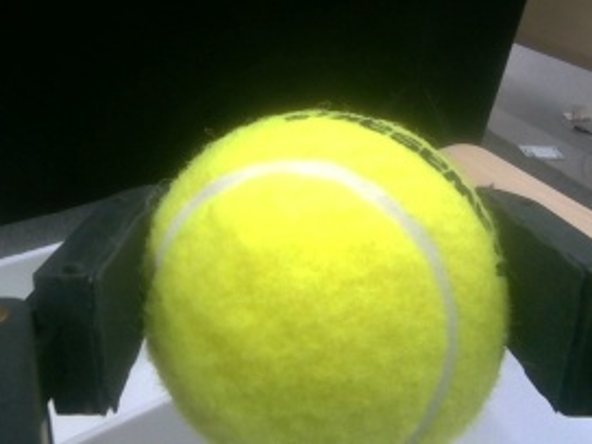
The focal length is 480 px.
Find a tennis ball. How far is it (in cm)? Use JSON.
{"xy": [327, 301], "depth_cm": 6.4}
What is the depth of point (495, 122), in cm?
196.0
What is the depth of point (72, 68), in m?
1.005
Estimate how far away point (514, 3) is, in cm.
114.0
